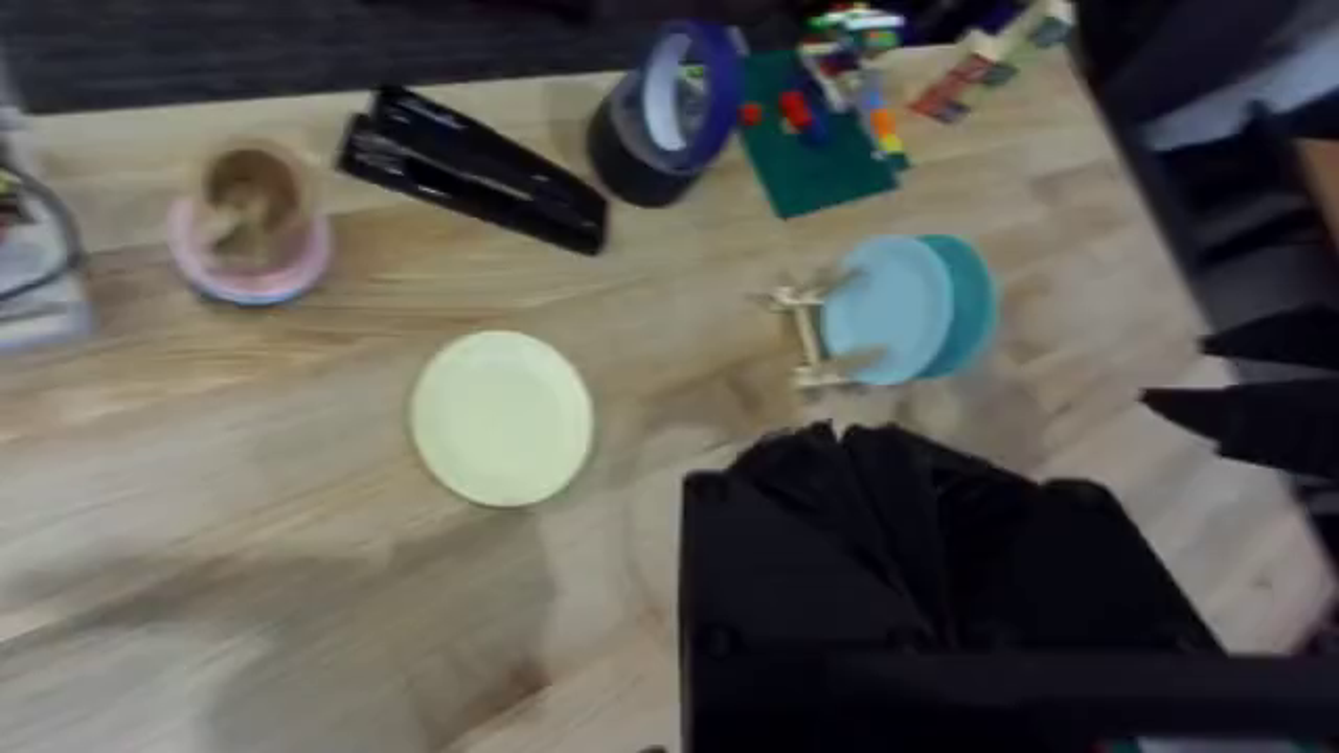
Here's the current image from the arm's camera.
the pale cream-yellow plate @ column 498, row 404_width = 11.6 centimeters
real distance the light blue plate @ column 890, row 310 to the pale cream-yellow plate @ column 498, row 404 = 29.7 centimeters
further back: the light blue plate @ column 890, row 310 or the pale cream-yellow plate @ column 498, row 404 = the light blue plate
